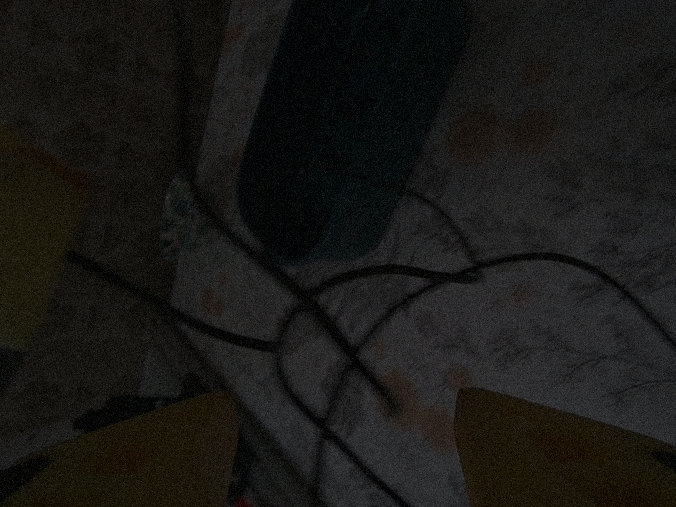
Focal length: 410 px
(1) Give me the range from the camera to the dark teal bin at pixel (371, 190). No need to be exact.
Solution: approx. 29 cm
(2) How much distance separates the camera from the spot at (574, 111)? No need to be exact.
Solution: approx. 23 cm
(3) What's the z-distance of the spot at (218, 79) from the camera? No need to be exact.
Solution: approx. 64 cm
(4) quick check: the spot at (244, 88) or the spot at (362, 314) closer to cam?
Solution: the spot at (362, 314)
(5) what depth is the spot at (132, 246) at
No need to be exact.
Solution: approx. 71 cm
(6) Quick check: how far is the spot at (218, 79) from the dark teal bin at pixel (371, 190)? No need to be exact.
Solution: approx. 47 cm
